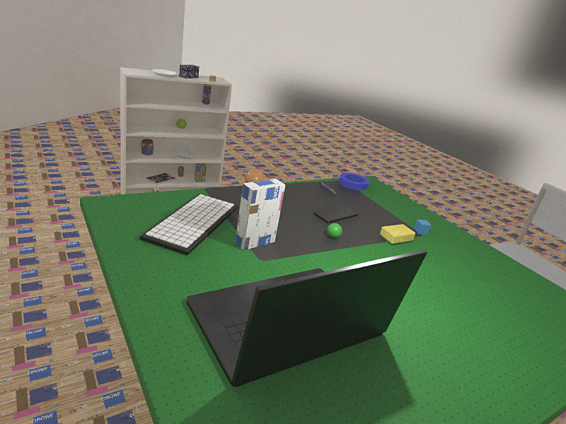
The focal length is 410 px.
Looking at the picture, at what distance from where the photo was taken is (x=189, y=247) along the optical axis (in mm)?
977

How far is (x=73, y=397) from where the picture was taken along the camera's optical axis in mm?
1575

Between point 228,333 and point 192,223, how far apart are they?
1.320ft

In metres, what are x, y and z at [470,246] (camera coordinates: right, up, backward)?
(0.584, -0.107, -1.276)

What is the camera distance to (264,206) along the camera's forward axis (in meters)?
1.009

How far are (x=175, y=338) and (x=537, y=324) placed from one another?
2.711 feet

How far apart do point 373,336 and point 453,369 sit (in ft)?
0.519

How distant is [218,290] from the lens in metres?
0.855

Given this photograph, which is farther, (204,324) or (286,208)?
(286,208)

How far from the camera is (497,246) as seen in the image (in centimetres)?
234.8

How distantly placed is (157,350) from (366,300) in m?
0.372

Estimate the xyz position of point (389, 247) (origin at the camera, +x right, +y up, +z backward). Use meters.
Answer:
(0.306, -0.103, -1.177)

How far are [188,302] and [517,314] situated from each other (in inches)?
30.56

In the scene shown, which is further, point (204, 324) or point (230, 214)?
point (230, 214)

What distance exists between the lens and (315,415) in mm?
641

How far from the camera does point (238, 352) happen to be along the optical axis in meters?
0.713

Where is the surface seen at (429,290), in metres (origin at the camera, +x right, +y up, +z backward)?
(0.362, -0.194, -1.015)

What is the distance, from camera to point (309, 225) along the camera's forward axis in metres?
1.214

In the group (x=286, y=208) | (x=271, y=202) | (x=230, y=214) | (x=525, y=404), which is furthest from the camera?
(x=286, y=208)

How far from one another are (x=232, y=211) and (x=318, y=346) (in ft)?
1.862

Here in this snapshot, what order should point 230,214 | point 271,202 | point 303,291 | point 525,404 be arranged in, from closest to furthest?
point 303,291 → point 525,404 → point 271,202 → point 230,214

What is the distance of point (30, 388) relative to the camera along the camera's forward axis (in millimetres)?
1579
